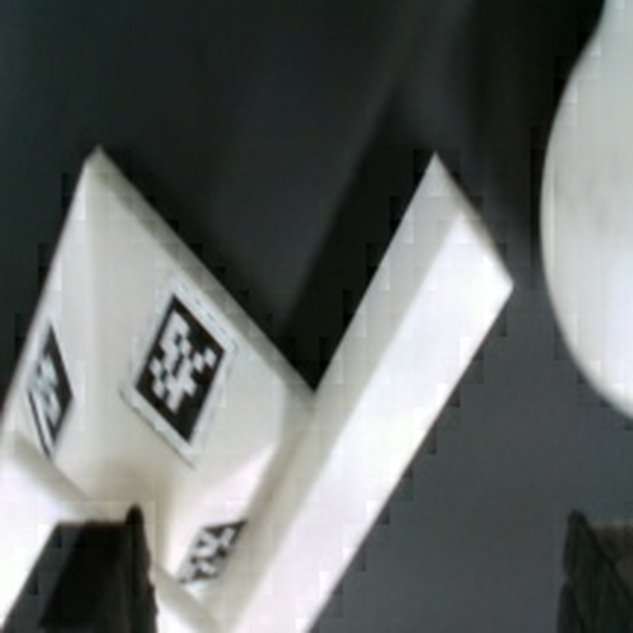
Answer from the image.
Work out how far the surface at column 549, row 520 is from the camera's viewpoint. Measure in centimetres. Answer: Its depth is about 18.5 cm.
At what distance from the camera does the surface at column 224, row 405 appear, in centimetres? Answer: The surface at column 224, row 405 sits about 15.2 cm away.
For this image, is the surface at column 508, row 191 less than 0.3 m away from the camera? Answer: yep
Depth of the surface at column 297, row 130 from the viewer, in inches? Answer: The depth is 5.8 in.
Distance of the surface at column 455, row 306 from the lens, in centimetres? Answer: Roughly 12.7 cm.
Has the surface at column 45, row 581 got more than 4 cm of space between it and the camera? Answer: yep
